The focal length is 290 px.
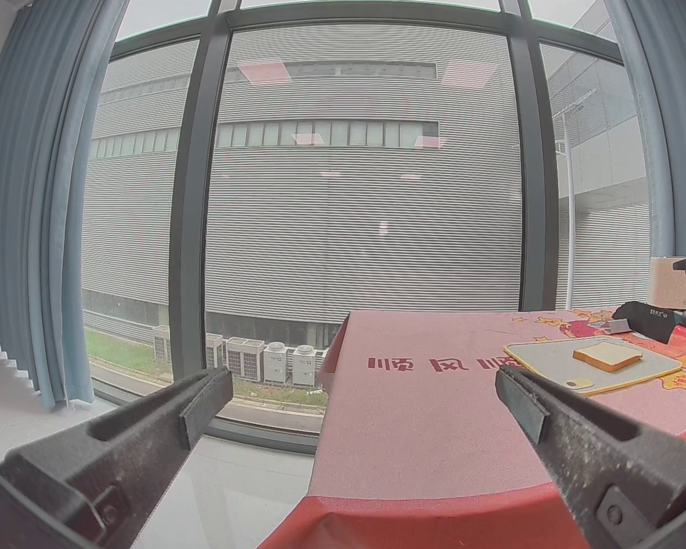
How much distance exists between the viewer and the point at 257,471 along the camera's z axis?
106.1 centimetres

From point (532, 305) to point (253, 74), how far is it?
5.225 feet

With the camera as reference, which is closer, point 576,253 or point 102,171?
point 576,253

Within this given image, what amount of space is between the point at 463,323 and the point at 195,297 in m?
1.070

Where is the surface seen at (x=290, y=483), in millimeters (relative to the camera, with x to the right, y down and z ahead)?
(-205, 824, 1020)

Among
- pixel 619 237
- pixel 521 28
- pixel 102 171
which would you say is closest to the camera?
pixel 521 28

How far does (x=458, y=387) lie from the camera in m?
0.344

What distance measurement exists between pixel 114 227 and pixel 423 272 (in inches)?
59.54

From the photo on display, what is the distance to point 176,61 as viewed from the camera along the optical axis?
1.092 m

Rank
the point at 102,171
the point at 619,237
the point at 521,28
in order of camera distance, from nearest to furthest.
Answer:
the point at 521,28
the point at 619,237
the point at 102,171

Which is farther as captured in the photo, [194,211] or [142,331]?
[142,331]

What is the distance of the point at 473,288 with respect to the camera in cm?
113.9

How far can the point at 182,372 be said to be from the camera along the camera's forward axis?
1124 mm

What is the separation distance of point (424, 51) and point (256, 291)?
1.311 m

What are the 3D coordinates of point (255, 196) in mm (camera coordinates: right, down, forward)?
(-379, -329, 1190)

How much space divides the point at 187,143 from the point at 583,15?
7.006 ft

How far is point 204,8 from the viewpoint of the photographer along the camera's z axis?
3.305 feet

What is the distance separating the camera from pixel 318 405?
126.3cm

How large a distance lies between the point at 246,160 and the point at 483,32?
4.197 feet

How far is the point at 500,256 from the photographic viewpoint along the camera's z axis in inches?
43.88

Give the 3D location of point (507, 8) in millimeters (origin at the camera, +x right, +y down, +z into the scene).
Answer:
(807, -1267, 915)

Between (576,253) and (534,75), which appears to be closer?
(534,75)

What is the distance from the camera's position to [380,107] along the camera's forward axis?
3.559 feet
